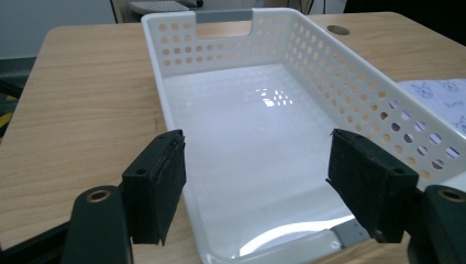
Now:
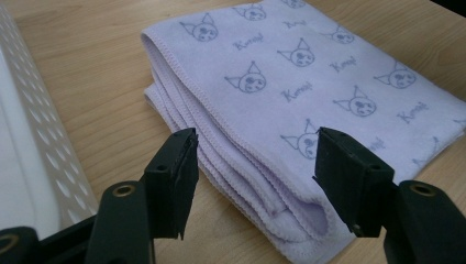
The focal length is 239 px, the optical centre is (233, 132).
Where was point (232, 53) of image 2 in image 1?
[445, 108]
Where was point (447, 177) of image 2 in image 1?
out of view
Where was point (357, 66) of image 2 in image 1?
out of view
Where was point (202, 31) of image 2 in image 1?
[423, 91]
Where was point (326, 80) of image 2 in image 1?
out of view
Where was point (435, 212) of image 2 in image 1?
on the gripper
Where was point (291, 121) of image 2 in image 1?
out of view
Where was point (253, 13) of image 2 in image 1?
[449, 87]
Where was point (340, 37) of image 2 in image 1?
out of view
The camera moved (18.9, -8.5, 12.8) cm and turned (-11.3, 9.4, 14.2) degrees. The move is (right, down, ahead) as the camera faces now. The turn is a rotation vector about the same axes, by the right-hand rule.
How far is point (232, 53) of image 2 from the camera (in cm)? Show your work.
Match in image 1: (445, 108)
Lens distortion: small
Without the rotation = (445, 108) rotated by (11.3, -9.4, -14.2) degrees = (377, 21)
Shift in x = 377 − 232 = 145 px
Pixels from centre = 377 − 233 = 144 px
Depth = (focal length × move right − pixels from centre × move ahead) ÷ shift = (239 × 18.9 − 144 × 12.8) ÷ 145 = (4517.1 − 1843.2) ÷ 145 = 2673.9 ÷ 145 = 18.4 cm
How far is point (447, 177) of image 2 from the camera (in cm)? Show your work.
Match in image 1: out of view, so can't triangulate
Estimated depth ≈ 16.7 cm
